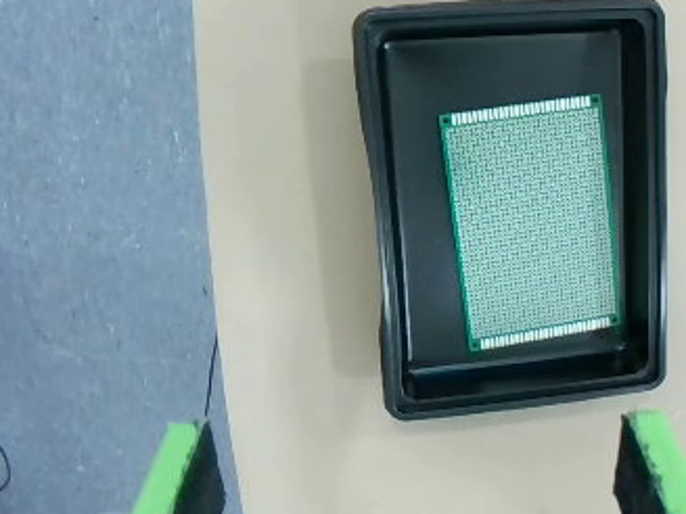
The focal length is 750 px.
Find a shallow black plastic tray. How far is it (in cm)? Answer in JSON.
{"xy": [429, 63], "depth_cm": 34.2}
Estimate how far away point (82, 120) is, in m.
1.167
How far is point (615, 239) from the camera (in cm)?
36.6
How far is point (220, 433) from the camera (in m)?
1.291
